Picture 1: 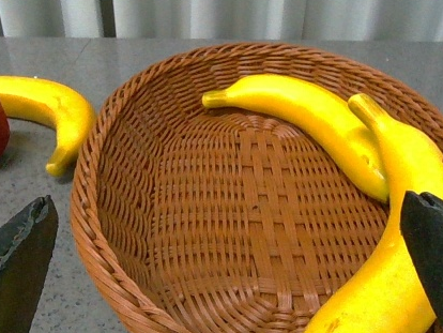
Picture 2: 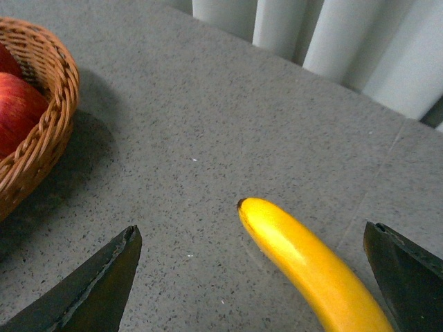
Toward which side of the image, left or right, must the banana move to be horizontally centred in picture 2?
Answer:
Left.
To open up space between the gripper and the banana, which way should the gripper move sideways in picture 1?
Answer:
Right.
